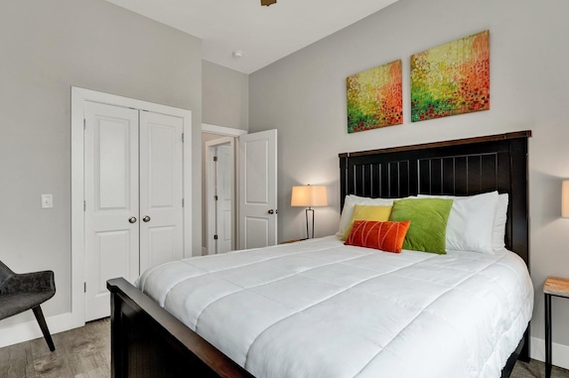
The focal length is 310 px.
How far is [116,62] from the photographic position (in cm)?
321

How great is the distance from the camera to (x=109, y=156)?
10.2 ft

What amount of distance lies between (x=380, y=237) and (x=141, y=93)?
282 cm

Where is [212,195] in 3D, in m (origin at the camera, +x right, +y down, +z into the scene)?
(-1.33, 0.13, 5.80)

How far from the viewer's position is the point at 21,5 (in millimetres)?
2689

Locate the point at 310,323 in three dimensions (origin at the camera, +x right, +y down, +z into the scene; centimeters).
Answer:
(8, 42, 95)

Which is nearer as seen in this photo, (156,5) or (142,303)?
(142,303)

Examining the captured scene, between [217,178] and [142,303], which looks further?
[217,178]

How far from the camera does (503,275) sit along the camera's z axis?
1.63 m

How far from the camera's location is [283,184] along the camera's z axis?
4.31 m

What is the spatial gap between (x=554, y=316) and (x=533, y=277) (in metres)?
0.29

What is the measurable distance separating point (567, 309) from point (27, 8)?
477cm

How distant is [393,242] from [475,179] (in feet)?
3.15

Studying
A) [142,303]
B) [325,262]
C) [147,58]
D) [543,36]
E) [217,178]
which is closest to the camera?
[142,303]

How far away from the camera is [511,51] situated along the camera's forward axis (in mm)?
2331

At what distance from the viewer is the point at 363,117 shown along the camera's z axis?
130 inches

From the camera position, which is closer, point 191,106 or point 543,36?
point 543,36

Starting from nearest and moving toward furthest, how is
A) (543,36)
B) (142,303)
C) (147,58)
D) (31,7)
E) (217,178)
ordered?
(142,303), (543,36), (31,7), (147,58), (217,178)

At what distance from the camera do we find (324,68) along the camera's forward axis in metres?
3.76

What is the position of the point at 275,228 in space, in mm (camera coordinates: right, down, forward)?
(-114, 528, 4116)

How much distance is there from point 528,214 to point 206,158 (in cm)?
492

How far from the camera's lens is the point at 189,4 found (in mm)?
3140

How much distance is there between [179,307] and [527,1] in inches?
121
